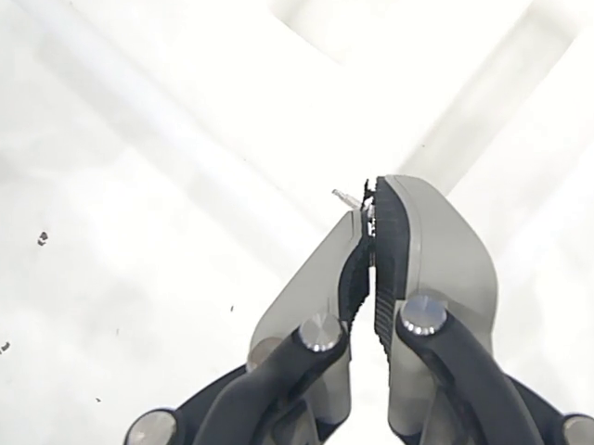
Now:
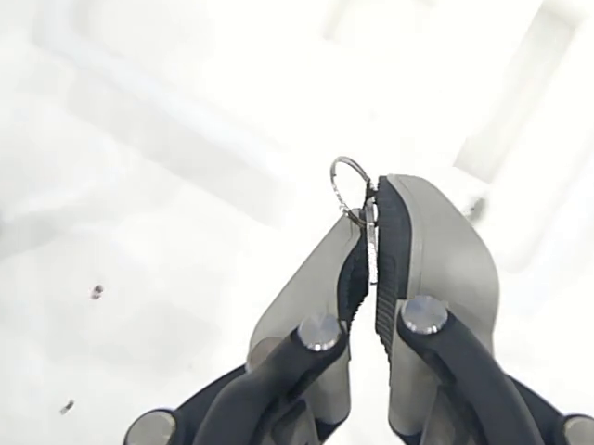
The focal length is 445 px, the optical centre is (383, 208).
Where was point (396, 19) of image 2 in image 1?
[362, 1]
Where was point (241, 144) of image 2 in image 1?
[179, 116]
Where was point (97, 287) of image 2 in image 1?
[43, 234]
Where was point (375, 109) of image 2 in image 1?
[323, 100]
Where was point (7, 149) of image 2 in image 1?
out of view
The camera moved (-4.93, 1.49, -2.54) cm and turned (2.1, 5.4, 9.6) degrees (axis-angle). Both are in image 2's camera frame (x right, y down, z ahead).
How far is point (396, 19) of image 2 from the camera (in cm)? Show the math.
In image 1: (362, 1)
Lens distortion: small
With the camera's turn undone = (362, 1) rotated by (-2.1, -5.4, -9.6) degrees = (288, 28)
Shift in x = 288 - 396 = -108 px
Pixels from centre = 288 - 383 = -95 px
Depth = (focal length * move right - pixels from centre * move ahead) / shift = (445 * (-4.93) - (-95) * (-2.54)) / (-108) = (-2193.85 - 241.3) / (-108) = -2435.15 / (-108) = 22.5 cm
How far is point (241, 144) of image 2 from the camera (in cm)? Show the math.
In image 1: (179, 116)
Lens distortion: small
With the camera's turn undone = (179, 116) rotated by (-2.1, -5.4, -9.6) degrees = (115, 169)
Shift in x = 115 - 241 = -126 px
Pixels from centre = 115 - 383 = -268 px
Depth = (focal length * move right - pixels from centre * move ahead) / shift = (445 * (-4.93) - (-268) * (-2.54)) / (-126) = (-2193.85 - 680.72) / (-126) = -2874.57 / (-126) = 22.8 cm
